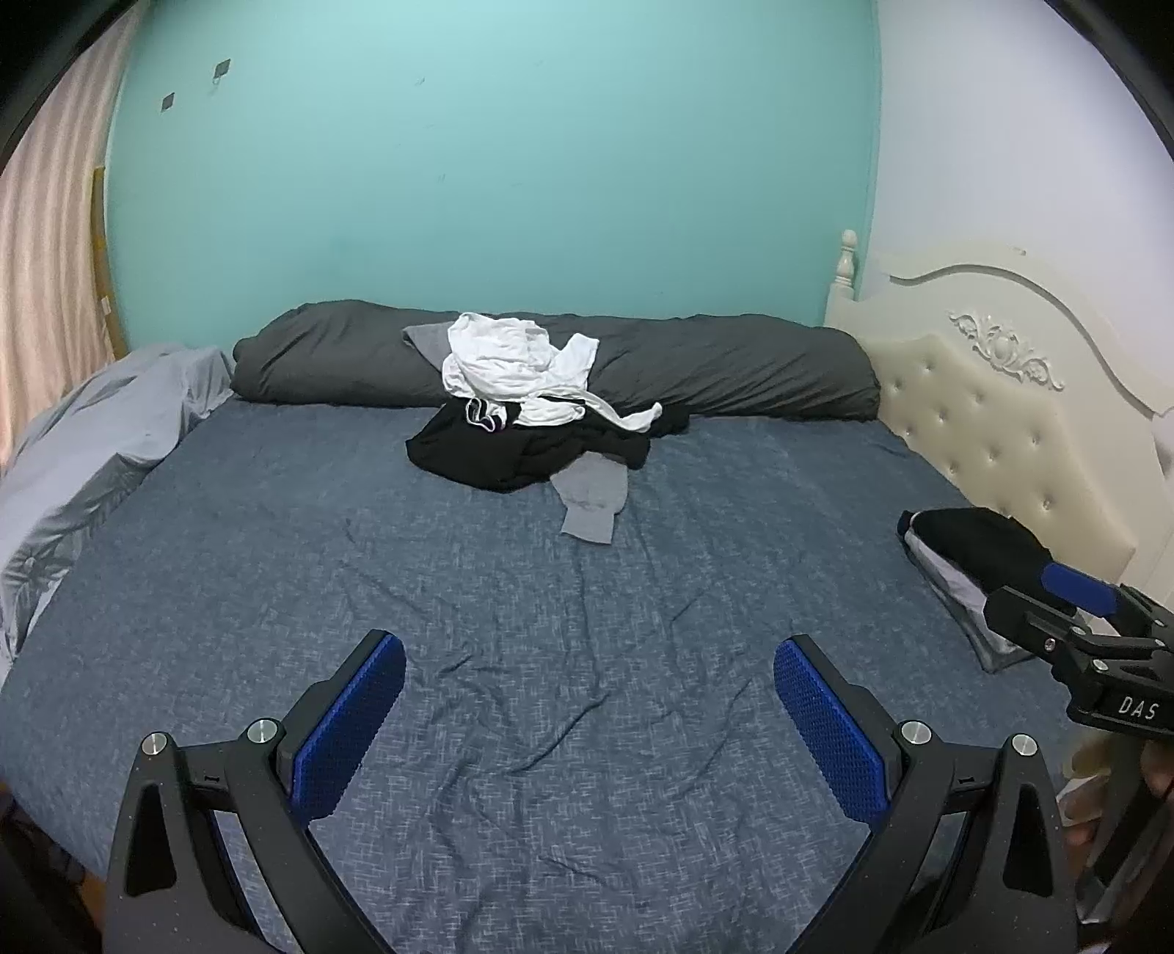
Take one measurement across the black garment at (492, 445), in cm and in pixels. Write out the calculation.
True span ≈ 46.9 cm
Endpoints: (406, 442), (648, 451)
Apparent span = √((648 − 406)² + (451 − 442)²) = 242 px
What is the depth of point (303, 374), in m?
0.89
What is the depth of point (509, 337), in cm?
91.2
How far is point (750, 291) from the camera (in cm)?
121.7
